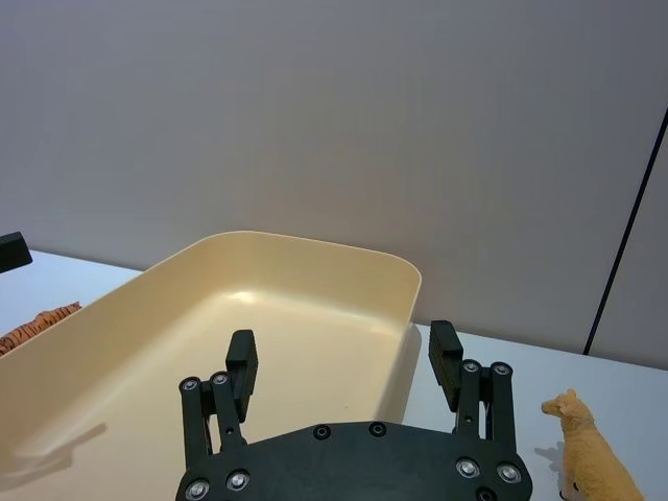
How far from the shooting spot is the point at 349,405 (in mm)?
351

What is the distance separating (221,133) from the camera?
1.439 ft

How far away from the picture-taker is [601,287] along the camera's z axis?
39.2cm

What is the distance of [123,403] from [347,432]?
0.988 feet

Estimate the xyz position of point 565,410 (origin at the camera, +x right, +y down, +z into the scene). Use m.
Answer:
(0.148, 0.104, 0.262)

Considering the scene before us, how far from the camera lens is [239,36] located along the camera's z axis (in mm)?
392

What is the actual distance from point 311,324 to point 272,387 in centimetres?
9.6

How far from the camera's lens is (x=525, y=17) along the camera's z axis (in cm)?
32.2

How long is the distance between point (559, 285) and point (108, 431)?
1.388 feet

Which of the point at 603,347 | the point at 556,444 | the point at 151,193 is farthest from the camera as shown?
the point at 151,193

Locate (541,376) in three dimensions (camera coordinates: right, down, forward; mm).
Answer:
(194, 119, 385)

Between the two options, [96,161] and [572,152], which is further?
[96,161]

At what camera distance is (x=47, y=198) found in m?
0.549

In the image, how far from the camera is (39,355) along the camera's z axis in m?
0.300

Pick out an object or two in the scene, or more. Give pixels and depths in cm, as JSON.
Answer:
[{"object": "tub", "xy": [313, 282], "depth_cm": 46.2}, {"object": "tan animal toy", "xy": [585, 449], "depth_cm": 24.9}]

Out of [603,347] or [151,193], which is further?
[151,193]

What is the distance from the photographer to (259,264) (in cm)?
47.5

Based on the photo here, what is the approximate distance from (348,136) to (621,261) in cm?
28.3
